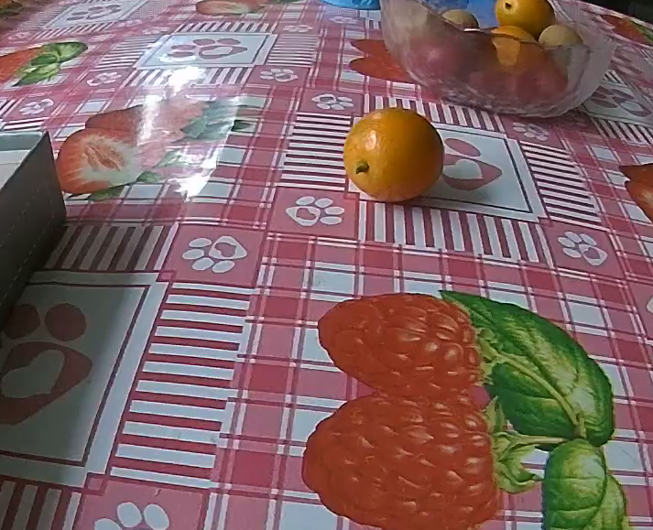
depth at point (450, 116):
264 millimetres
measured depth of point (196, 351):
145 millimetres
Distance (point (600, 447), point (196, 351)):
110 millimetres
depth at point (182, 307):
157 millimetres
further back: point (321, 239) or point (600, 447):
Point (321, 239)
depth of point (48, 390):
133 millimetres
point (354, 395) z distance from camera:
137 millimetres
